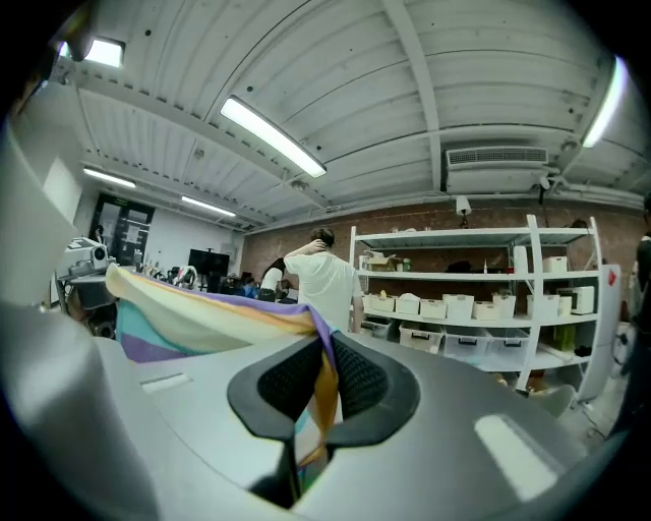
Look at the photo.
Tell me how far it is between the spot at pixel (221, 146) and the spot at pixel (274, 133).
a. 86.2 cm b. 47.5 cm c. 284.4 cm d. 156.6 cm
a
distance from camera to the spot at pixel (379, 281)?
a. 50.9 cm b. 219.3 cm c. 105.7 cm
b
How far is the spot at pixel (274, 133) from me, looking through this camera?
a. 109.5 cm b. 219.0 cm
a
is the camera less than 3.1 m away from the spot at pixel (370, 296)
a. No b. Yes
b
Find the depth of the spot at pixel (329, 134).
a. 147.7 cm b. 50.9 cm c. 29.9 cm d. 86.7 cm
a
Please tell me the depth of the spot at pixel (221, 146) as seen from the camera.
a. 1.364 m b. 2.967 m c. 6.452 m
a
